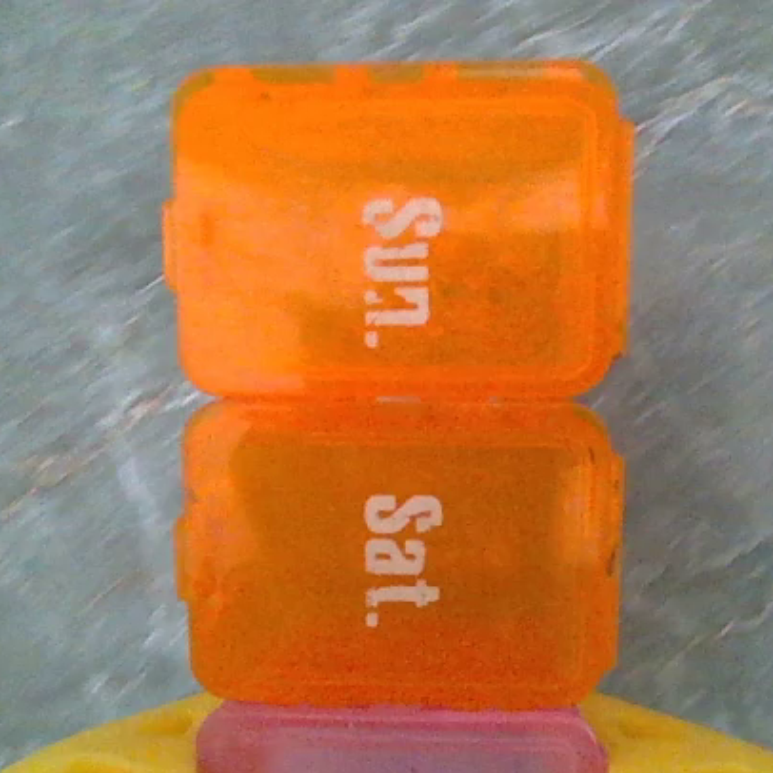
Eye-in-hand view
point-to-point distance the translucent orange-and-pink plastic compartment strip at (402,381)–the container at (396,513)	0.01 m.
length of the container	0.04 m.
the container aperture needed	0.03 m.
camera range to the translucent orange-and-pink plastic compartment strip	0.07 m.
